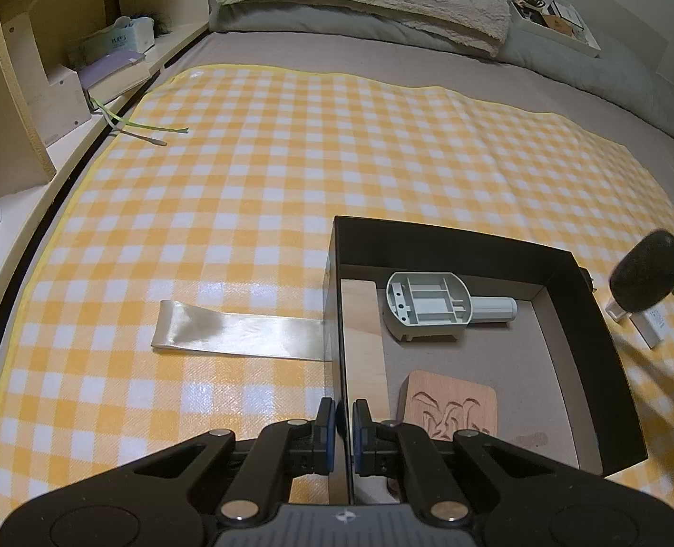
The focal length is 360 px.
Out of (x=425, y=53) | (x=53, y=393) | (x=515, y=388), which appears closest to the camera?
(x=53, y=393)

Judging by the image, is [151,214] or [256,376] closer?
[256,376]

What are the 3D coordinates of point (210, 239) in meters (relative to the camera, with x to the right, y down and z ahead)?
(-0.104, -0.030, 0.282)

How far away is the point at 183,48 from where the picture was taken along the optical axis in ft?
1.994

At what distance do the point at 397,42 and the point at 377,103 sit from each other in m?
0.434

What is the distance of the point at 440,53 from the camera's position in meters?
0.754

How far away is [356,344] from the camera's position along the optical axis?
219mm

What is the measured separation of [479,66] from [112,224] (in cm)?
86.3

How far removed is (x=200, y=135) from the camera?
38.5 centimetres

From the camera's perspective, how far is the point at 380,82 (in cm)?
55.0

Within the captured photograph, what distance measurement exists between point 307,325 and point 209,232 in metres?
0.122

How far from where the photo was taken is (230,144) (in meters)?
0.379

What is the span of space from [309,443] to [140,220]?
10.81 inches

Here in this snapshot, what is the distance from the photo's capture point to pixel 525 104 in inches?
24.16

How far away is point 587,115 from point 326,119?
2.340 feet

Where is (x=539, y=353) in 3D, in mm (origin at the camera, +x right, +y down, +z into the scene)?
(170, 62, 257)

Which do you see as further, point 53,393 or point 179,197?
point 179,197

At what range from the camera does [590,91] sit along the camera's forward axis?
2.659 ft

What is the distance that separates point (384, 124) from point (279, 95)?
0.520 ft

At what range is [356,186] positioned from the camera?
35.8 centimetres

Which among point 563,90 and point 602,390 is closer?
point 602,390

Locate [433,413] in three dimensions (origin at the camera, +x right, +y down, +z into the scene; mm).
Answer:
(57, 81, 191)

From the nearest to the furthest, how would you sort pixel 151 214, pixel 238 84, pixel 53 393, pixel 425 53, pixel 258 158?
pixel 53 393
pixel 151 214
pixel 258 158
pixel 238 84
pixel 425 53
